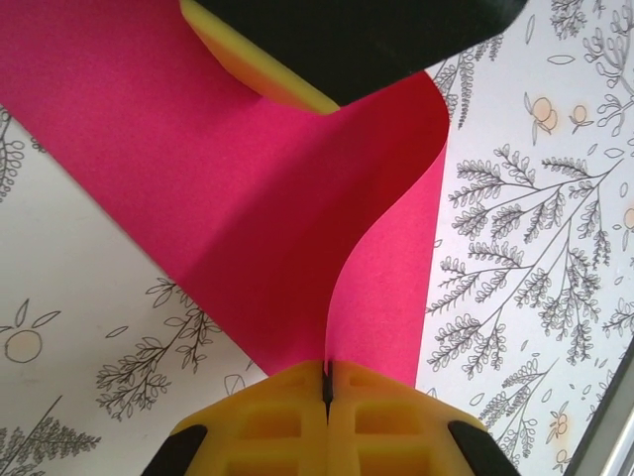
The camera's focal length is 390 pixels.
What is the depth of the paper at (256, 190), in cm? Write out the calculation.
Actual size ≈ 11.2 cm
Opposite edges: (63, 166), (436, 214)
Size in pixels = √((436 − 63)² + (214 − 166)²) = 376 px
Distance from the camera = focal length × actual size ÷ size in pixels = 390 × 11.2 ÷ 376 = 11.6 cm
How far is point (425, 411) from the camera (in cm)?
6.7
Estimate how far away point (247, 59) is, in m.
0.07
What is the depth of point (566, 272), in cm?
15.9
